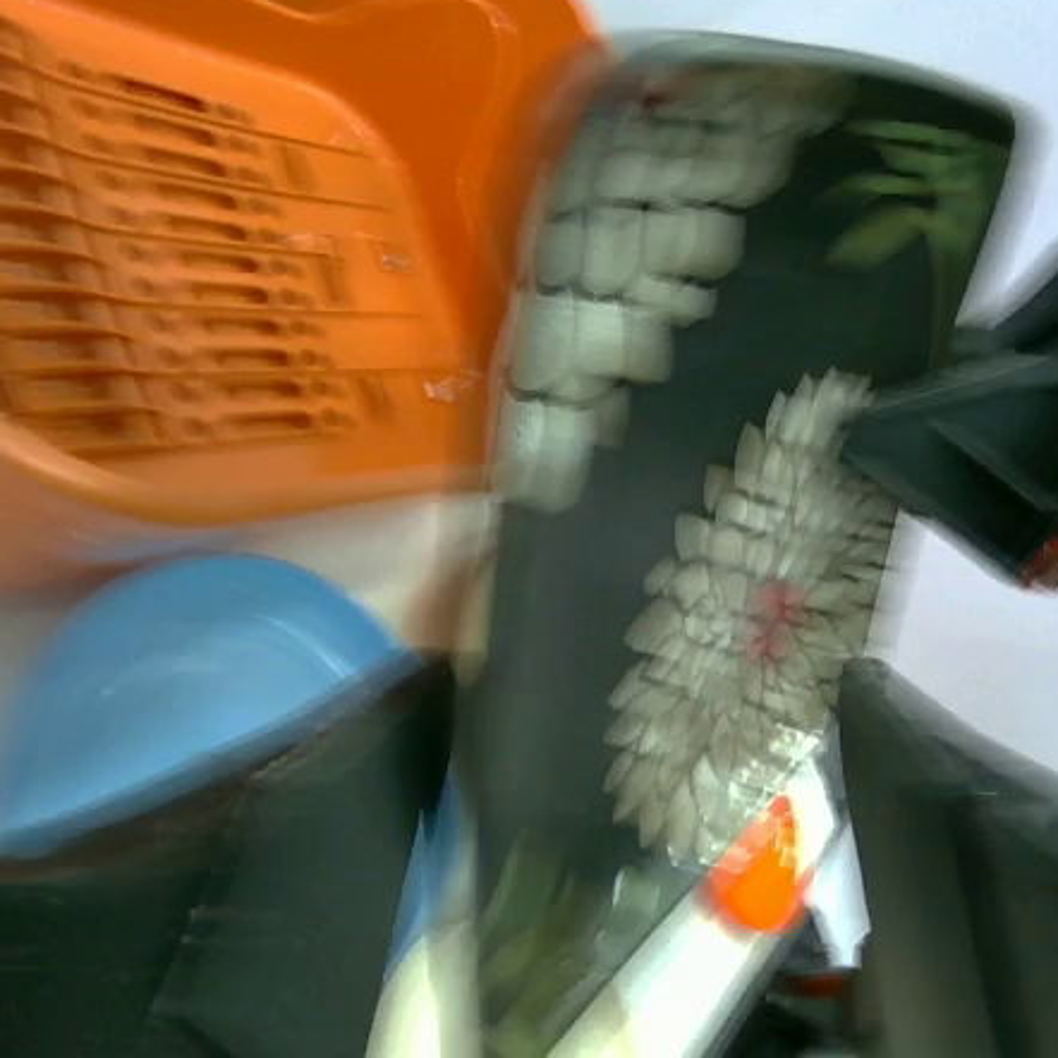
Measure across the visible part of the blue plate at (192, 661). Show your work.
True size ≈ 15.4 cm
Opposite edges: (1, 756), (346, 596)
Size in pixels = sqrt((346 - 1)^2 + (756 - 596)^2) = 380 px
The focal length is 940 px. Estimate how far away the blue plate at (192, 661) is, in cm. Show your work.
Distance = focal length * true size / size in pixels = 940 * 15.4 / 380 = 38.1 cm
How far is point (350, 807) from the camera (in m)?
0.10
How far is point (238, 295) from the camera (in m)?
0.44
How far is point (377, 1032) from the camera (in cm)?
11.6
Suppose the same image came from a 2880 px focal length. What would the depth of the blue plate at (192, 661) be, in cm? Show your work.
Distance = focal length * true size / size in pixels = 2880 * 15.4 / 380 = 116.7 cm
